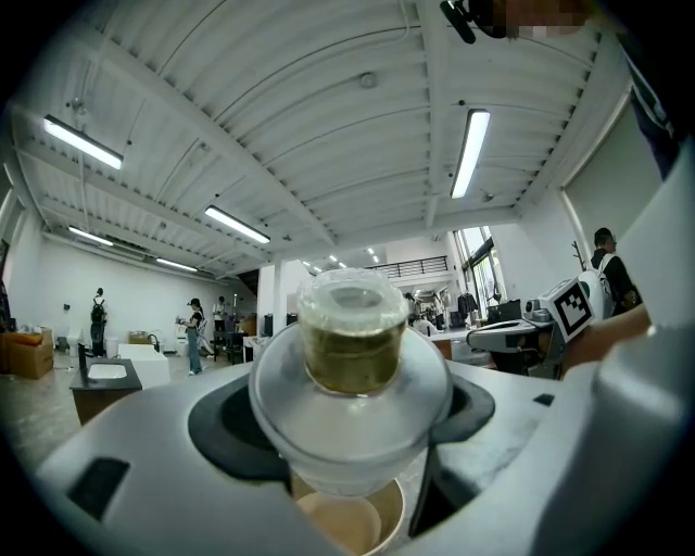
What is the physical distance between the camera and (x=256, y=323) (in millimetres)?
4211

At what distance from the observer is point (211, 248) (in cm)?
344.7

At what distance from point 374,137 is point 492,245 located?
5124 mm

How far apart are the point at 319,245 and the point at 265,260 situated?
160.9cm

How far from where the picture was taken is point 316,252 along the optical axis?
12.231 ft

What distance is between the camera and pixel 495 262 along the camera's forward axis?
13.752 ft

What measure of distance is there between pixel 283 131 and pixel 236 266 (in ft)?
14.62

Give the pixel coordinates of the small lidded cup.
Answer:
(351, 349)

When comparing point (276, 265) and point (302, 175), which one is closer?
point (302, 175)

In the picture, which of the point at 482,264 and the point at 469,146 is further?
the point at 482,264

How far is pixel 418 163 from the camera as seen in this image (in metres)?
1.74

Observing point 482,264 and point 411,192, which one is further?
point 482,264

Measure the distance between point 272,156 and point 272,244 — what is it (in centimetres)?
248.6

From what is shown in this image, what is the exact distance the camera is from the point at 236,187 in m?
1.86

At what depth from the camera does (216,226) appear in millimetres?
2673

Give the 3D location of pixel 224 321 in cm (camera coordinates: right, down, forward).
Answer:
(-411.1, 147.4, 466.2)

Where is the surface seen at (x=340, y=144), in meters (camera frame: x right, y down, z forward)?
(-0.074, -1.447, 1.499)

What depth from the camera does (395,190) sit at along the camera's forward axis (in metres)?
2.26
